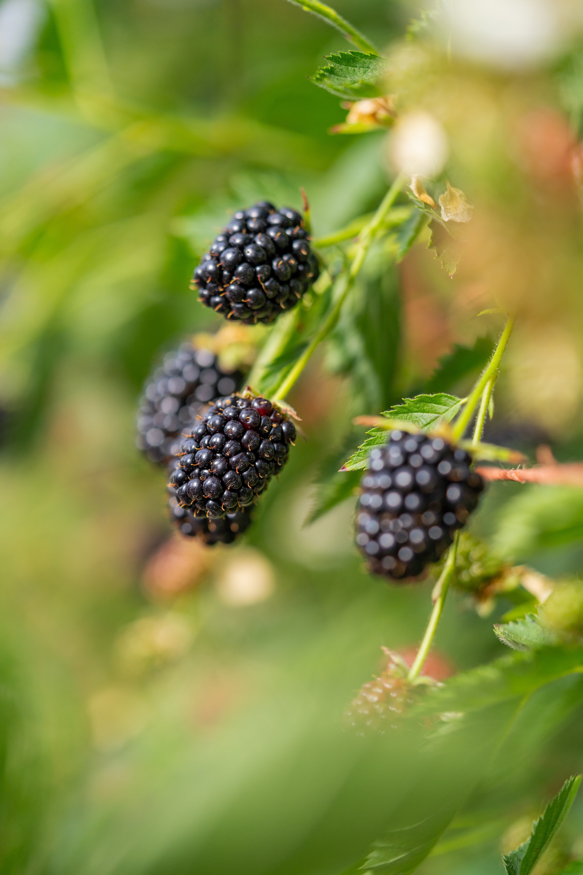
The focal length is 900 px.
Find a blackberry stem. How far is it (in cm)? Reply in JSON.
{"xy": [342, 287], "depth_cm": 18.7}
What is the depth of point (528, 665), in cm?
14.0
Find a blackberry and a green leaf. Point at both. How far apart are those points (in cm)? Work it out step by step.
Blackberry: at (412, 502), depth ≈ 14.6 cm
Green leaf: at (405, 415), depth ≈ 15.8 cm
Difference across the image ≈ 1.5 cm
Depth difference = 15.8 − 14.6 = 1.2 cm
Total distance = √(difference across the image² + depth difference²) = √(1.5² + 1.2²) = 1.9 cm
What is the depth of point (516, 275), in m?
0.159
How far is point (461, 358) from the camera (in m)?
0.195
